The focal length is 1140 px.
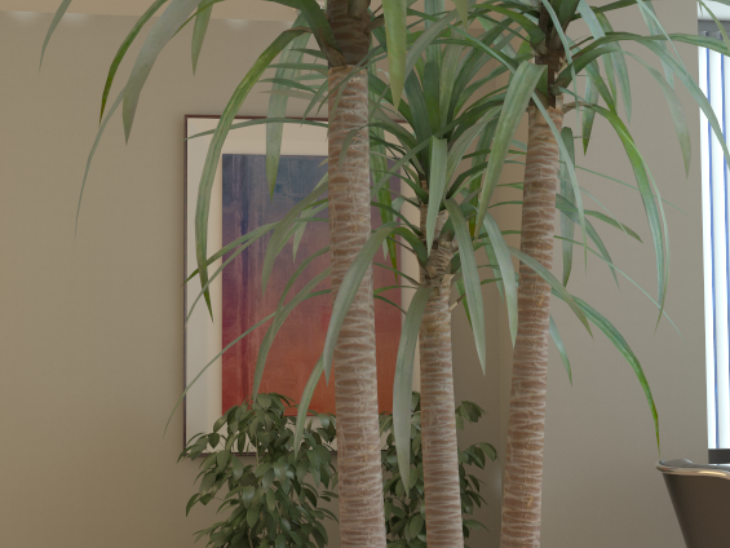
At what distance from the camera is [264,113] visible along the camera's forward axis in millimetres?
6050

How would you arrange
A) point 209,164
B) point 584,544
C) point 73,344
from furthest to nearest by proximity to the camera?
1. point 73,344
2. point 584,544
3. point 209,164

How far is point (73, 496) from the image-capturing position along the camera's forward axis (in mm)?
5773

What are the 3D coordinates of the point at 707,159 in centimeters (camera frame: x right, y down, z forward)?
(183, -61, 601)

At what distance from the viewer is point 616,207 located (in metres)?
5.15

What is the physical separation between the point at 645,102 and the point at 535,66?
425 cm

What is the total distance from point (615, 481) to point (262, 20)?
300 centimetres

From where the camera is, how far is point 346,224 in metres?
1.25

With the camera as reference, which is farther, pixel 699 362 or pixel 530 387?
pixel 699 362

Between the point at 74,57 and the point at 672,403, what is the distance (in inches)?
136

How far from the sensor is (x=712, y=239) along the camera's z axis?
6.00 metres

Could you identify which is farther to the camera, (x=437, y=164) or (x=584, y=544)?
(x=584, y=544)

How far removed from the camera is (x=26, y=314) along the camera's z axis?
5861 mm

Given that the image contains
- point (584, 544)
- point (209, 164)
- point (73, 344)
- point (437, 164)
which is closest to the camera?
point (437, 164)

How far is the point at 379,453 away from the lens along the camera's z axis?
1248 mm

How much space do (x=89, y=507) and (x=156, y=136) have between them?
1.91 m

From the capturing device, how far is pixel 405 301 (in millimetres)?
5963

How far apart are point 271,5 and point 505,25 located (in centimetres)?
471

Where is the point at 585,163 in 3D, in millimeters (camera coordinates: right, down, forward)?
(1010, -504, 5167)

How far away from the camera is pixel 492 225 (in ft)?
4.12

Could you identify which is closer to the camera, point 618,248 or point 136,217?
point 618,248

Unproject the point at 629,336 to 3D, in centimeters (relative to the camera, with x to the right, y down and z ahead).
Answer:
(120, 28, 509)

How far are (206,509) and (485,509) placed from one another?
143cm
